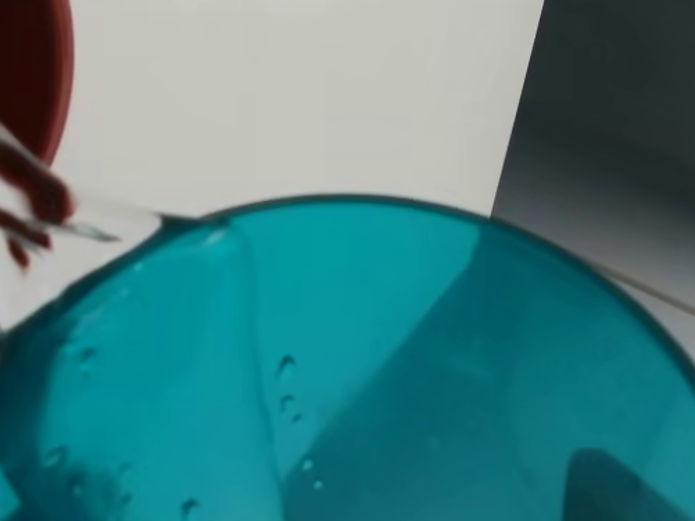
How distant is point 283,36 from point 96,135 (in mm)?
89

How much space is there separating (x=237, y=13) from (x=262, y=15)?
0.56 inches

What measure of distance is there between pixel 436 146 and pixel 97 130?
9.81 inches

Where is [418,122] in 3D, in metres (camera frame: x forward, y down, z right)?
(0.437, -0.071, 0.037)

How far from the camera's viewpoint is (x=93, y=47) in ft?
0.783

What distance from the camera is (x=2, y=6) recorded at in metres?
0.140

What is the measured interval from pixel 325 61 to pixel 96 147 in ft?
0.385

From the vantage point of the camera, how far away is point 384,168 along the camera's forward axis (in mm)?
427

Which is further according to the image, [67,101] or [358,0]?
[358,0]

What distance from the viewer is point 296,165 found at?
355 mm

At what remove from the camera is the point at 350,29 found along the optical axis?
346 mm

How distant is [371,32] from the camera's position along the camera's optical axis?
36.1 centimetres

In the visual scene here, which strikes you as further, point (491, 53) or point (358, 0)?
point (491, 53)

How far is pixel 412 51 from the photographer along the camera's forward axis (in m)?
0.399

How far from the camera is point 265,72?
12.22 inches

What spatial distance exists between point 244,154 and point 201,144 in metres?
0.027

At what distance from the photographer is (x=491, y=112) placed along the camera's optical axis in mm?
516

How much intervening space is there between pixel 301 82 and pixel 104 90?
10.1cm

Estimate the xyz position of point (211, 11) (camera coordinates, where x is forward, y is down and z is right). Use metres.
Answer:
(0.273, -0.081, -0.044)

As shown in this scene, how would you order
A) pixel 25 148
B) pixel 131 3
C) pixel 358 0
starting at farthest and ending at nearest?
1. pixel 358 0
2. pixel 131 3
3. pixel 25 148

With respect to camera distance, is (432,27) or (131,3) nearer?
(131,3)

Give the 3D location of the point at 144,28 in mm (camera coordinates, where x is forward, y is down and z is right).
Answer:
(252, -70, -61)

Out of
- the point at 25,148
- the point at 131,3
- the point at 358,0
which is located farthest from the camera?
the point at 358,0
